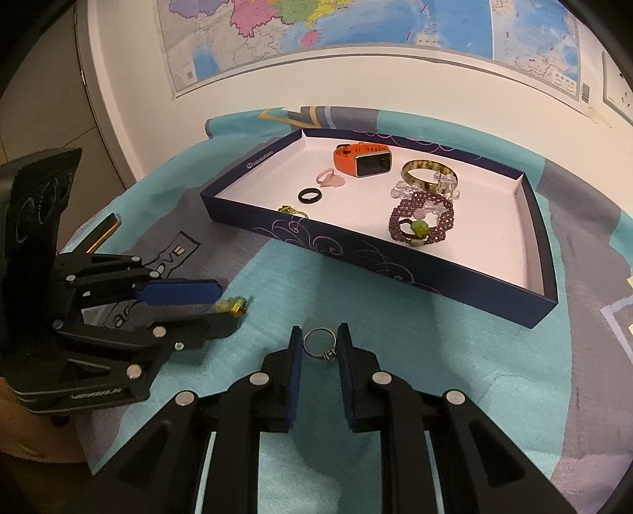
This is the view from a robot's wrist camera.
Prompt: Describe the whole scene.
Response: Black gripper jaws hold a thin silver ring above a teal and grey patterned cloth, while another gripper on the left holds a small yellow-green item. Behind them is a shallow navy box with a white interior, containing bracelets, rings and an orange smartwatch-like item. A colourful map hangs on the white wall at the back.

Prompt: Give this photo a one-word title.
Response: Jewelry

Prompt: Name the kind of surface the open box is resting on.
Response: The box rests on a surface covered with a teal and grey patterned cloth.

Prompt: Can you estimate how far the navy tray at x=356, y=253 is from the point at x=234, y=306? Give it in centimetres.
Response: 8.4 centimeters

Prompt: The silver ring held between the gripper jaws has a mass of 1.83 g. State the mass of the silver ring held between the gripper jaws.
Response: The silver ring has a mass of 1.83 g.

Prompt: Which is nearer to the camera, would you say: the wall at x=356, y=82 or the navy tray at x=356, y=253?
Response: the navy tray

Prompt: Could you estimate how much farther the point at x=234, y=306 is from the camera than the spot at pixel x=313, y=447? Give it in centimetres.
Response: 4.6 centimeters

